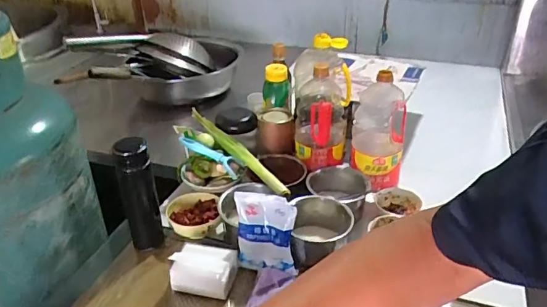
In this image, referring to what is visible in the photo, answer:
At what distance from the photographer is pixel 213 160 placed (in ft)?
3.238

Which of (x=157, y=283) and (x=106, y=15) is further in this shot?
(x=106, y=15)

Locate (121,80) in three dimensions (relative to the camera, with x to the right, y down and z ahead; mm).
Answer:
(-404, -195, 1242)

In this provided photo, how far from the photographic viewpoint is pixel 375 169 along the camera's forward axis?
0.987 meters

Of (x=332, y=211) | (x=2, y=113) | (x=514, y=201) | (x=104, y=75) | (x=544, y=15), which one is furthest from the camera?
(x=544, y=15)

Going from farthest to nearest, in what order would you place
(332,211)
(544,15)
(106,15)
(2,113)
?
1. (106,15)
2. (544,15)
3. (332,211)
4. (2,113)

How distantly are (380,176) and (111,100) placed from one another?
2.492ft

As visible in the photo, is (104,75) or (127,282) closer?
(127,282)

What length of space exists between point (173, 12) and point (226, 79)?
19.59 inches

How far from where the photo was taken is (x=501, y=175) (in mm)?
337

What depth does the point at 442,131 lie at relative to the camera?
5.384ft

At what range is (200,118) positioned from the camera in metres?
1.081

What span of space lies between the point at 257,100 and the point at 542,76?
0.963 metres

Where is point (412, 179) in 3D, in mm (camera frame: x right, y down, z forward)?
(498, 94, 1665)

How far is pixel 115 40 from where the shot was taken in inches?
50.33

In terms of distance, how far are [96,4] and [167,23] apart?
28.0 cm

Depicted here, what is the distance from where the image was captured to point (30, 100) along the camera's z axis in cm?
81.2

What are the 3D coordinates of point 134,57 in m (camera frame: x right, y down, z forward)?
(-0.395, -0.272, 1.322)

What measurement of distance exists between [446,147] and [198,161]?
1.040 m

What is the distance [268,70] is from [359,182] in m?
0.329

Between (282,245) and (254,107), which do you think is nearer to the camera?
(282,245)

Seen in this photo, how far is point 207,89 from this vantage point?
1368mm

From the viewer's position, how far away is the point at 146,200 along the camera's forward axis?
3.052 feet
